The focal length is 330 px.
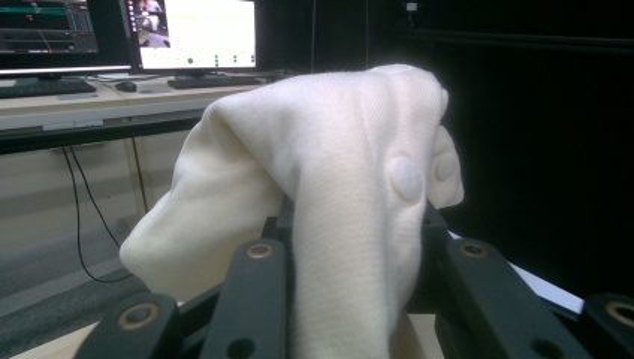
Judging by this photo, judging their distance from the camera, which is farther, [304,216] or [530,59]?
[530,59]

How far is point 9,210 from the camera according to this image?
3.512 ft

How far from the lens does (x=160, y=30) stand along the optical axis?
1.428 m

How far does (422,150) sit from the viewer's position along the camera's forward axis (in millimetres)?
88

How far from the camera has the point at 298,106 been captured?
0.085 metres

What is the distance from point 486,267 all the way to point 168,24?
1687mm

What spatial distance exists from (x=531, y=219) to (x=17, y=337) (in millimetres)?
1798

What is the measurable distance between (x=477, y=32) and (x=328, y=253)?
1275 mm

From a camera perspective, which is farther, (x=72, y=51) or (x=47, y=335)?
(x=72, y=51)

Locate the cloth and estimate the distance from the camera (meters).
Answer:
(337, 195), 0.072 meters

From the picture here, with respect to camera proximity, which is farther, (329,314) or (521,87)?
(521,87)

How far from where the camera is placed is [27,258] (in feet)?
4.548

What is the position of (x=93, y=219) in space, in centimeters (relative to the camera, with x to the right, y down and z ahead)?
(-87.3, 15.4, 125.6)

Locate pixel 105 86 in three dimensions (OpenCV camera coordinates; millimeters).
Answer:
(-861, -380, 1308)

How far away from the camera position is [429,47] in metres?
1.241

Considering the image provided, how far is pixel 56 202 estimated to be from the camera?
45.42 inches

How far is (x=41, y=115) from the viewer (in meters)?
1.010

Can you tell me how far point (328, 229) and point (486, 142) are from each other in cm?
125.8
